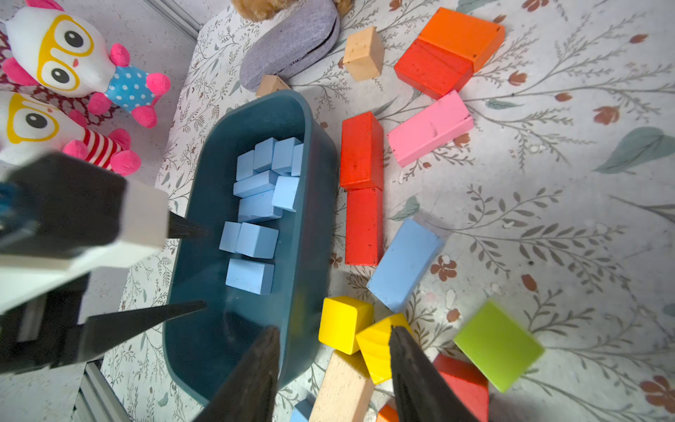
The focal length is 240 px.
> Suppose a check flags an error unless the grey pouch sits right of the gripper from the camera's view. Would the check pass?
no
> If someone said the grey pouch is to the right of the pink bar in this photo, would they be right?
no
